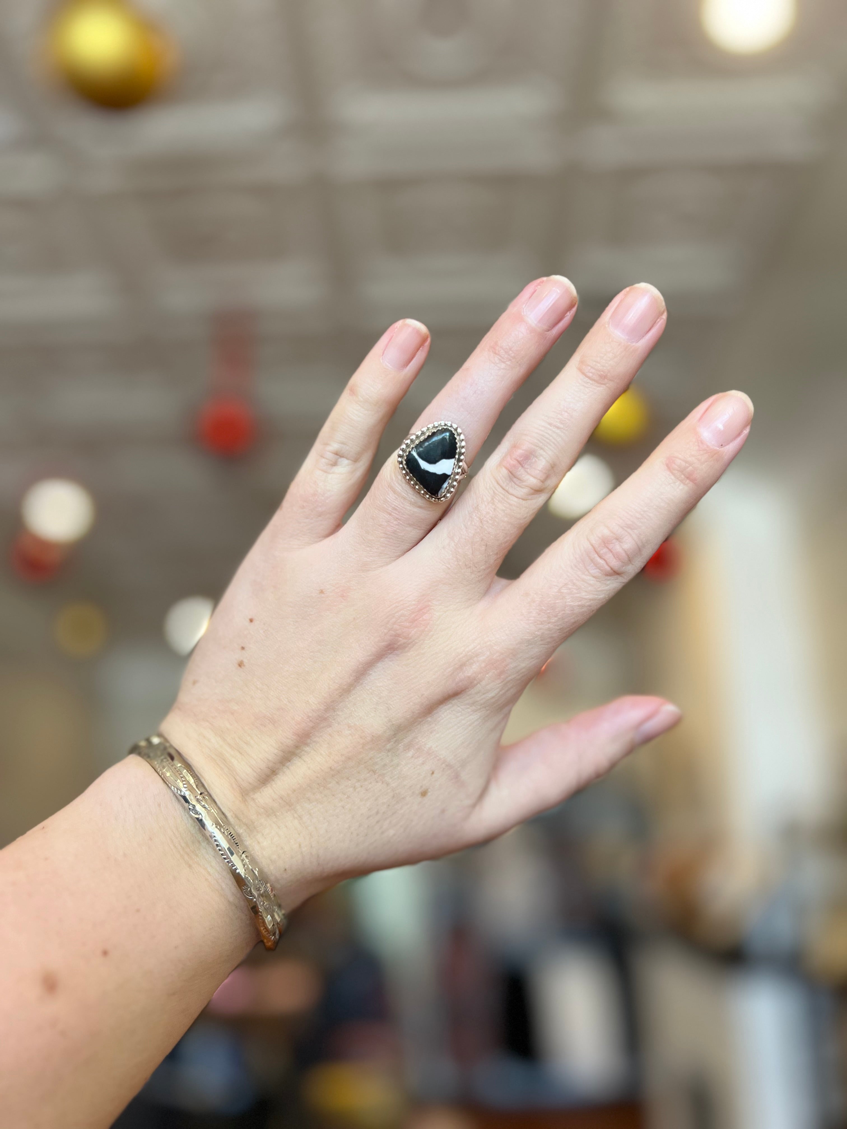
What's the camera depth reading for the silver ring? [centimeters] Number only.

35.6

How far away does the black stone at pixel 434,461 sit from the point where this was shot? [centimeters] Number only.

35.6

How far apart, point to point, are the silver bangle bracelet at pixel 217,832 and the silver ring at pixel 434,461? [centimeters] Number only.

11.0

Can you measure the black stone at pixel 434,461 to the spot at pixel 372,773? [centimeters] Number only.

8.6

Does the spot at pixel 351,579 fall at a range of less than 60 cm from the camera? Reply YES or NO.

YES

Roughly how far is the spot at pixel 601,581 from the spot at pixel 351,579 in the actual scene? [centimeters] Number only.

6.7

